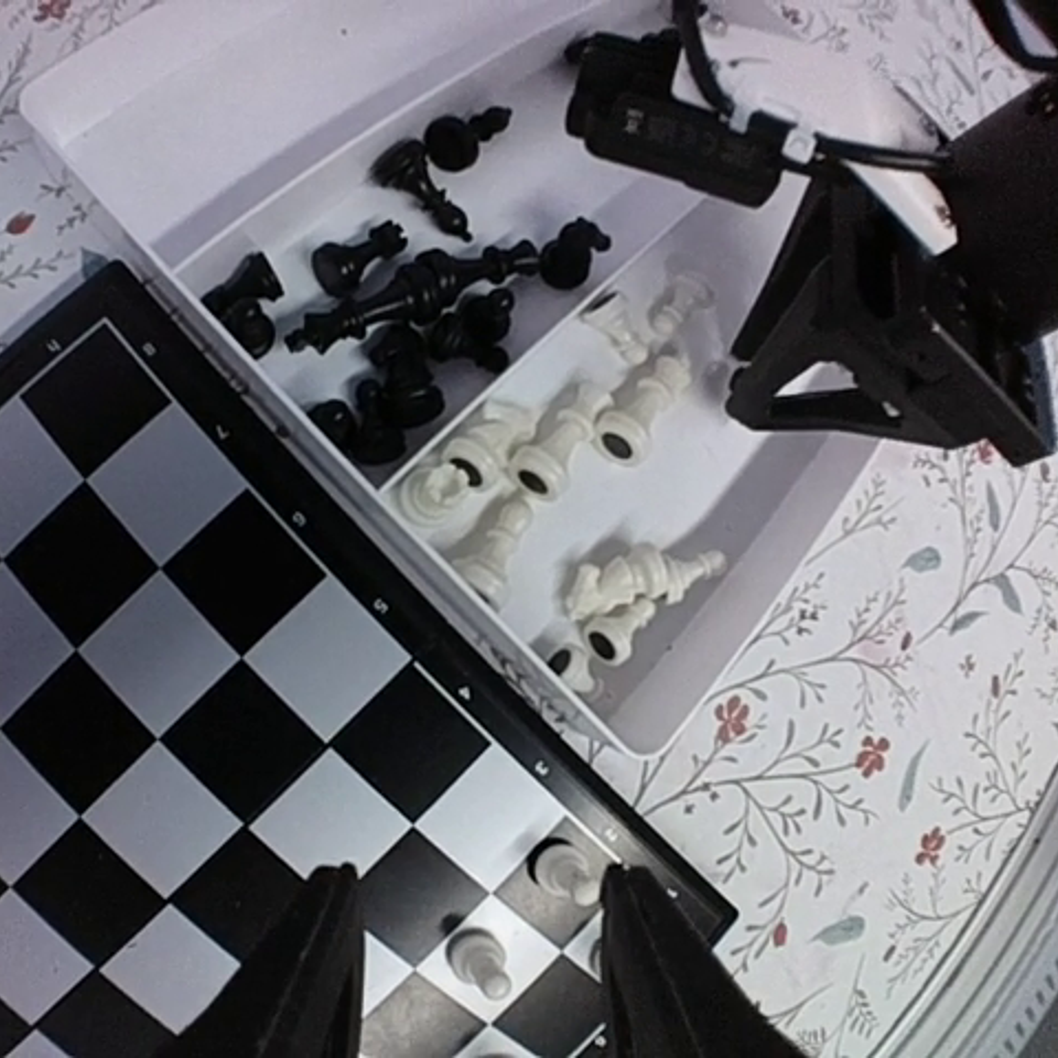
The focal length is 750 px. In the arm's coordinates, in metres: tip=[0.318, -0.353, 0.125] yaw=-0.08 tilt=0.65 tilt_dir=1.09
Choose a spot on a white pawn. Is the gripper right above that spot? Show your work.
White pawn: at (622, 430)
Going straight down, the gripper lands at: (373, 767)
Gap right in the picture ≈ 0.074 m
Gap up in the picture ≈ 0.096 m
Picture right, in the arm's axes = (cos(yaw), sin(yaw)) = (cos(-0.08), sin(-0.08)) = (0.997, -0.080)
Picture up, in the arm's axes = (-sin(yaw), cos(yaw)) = (0.080, 0.997)
Move = gap right · picture right + gap up · picture up = 0.074 · (0.997, -0.080) + 0.096 · (0.080, 0.997) = (0.081, 0.090) m
Goal = tip + move = (0.318, -0.353) + (0.081, 0.090) = (0.399, -0.263) m
Distance to move = √(0.081² + 0.090²) = 0.121 m
Lined up (within 0.02 m)? 0.121 ≥ 0.02, so no
